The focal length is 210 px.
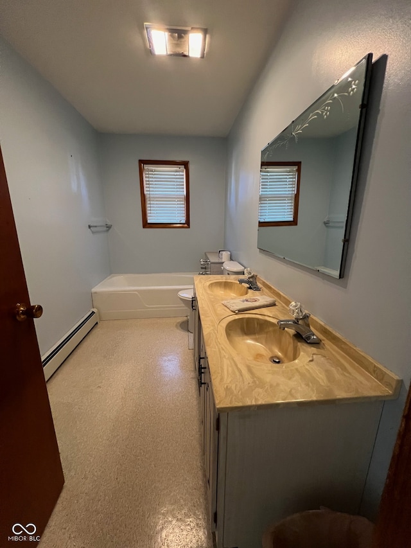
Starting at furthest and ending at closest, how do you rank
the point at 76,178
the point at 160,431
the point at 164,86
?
the point at 76,178 → the point at 164,86 → the point at 160,431

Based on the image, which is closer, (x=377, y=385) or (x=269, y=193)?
(x=377, y=385)

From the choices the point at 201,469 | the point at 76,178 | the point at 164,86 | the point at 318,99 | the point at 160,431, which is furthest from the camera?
the point at 76,178

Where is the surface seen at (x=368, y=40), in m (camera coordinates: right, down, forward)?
(0.57, -0.81, 0.73)

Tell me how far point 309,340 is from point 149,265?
10.5 feet

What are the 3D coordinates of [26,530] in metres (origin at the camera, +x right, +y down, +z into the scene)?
(-0.71, 1.02, 0.84)

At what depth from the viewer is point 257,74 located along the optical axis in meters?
1.81

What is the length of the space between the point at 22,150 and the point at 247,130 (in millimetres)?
2021

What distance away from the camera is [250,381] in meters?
0.69

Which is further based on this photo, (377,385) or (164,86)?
(164,86)

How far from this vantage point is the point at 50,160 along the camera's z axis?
2039mm

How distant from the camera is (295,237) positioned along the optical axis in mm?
1281

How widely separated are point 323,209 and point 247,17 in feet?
4.45

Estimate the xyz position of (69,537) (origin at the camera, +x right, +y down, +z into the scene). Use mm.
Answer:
(-605, 1166, 930)

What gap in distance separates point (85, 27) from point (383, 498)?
2.57 m

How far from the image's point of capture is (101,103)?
236 cm

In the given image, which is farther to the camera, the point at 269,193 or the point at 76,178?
the point at 76,178

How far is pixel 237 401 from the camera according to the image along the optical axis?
2.00ft

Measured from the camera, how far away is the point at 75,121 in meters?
2.53

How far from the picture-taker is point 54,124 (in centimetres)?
212

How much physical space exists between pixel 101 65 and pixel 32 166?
103 centimetres

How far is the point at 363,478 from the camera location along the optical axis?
0.77 m

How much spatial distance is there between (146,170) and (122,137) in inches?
22.5
